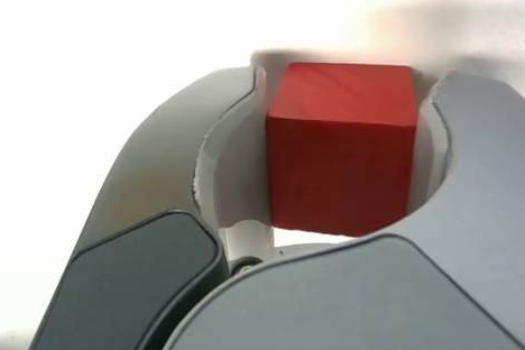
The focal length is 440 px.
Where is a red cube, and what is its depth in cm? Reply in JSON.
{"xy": [341, 146], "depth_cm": 11.5}
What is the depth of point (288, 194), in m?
0.125
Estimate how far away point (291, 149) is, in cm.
11.8
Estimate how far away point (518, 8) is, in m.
0.128
